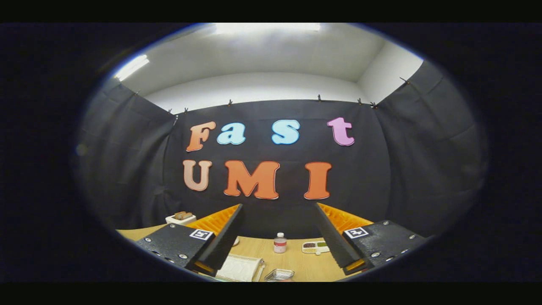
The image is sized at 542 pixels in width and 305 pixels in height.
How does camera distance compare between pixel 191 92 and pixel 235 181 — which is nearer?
pixel 235 181

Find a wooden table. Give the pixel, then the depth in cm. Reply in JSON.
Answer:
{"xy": [296, 258], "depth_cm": 51.8}

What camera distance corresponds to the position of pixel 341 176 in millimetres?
885

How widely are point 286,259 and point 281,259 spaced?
0.088 feet

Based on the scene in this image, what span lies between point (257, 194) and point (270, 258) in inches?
19.74

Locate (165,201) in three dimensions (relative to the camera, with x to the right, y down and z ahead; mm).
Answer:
(-1033, 464, 941)

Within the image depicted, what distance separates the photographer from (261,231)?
84.2cm

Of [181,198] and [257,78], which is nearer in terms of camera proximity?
[181,198]

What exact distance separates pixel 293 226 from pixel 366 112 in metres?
1.22

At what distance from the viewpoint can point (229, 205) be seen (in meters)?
0.93

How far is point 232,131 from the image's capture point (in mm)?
1065

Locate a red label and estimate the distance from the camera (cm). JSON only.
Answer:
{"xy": [279, 244], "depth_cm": 56.9}

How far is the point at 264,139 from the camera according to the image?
1.01m

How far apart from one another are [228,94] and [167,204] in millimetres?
1432

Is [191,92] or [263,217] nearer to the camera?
[263,217]

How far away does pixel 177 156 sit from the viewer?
3.619 feet

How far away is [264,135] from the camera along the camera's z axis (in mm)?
1020

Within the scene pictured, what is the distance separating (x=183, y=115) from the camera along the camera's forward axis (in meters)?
1.22

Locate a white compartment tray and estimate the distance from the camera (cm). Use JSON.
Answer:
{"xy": [315, 247], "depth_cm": 59.8}

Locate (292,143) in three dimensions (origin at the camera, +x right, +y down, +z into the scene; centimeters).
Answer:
(12.1, -11.6, 97.6)
